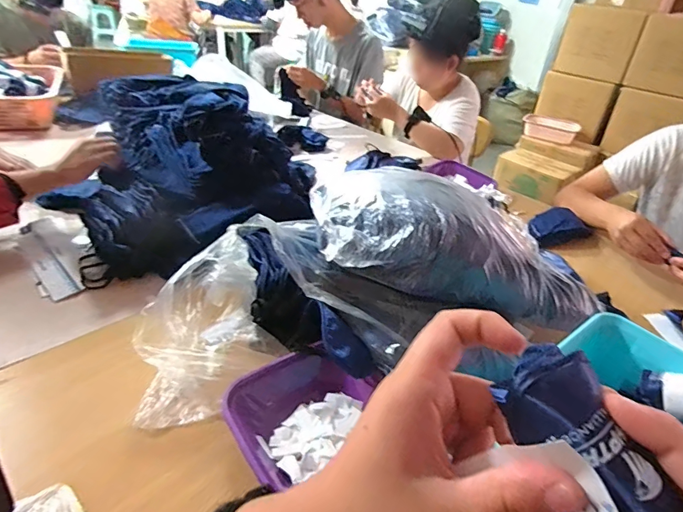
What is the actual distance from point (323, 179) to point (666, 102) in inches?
87.56

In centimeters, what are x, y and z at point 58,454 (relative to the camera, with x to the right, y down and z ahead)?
(-31.0, 22.0, 49.6)

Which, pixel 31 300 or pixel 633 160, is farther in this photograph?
pixel 633 160

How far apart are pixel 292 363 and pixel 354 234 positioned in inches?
7.43

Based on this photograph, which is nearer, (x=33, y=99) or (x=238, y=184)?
(x=238, y=184)

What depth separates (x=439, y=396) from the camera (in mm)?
205

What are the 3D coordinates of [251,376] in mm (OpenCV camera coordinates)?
(-112, 153, 543)

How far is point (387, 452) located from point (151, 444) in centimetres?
40.3

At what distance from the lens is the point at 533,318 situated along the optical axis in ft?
1.952

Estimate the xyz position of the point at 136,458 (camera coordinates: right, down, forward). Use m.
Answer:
(-0.224, 0.225, 0.488)

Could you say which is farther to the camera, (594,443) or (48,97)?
(48,97)

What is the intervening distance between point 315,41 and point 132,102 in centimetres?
95.1

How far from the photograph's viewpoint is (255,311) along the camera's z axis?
0.583 metres

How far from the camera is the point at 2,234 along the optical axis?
0.825 metres

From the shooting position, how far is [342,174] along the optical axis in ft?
3.918

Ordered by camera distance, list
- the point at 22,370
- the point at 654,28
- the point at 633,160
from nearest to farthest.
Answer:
1. the point at 22,370
2. the point at 633,160
3. the point at 654,28

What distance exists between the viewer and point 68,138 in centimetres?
137.9

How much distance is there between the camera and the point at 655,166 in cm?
99.6

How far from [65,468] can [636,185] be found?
1.268 m

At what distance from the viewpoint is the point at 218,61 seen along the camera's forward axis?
143.6cm

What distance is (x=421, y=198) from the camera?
591 mm

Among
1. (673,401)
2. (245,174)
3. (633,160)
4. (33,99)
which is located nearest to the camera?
(673,401)

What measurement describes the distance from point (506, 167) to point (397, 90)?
1226mm
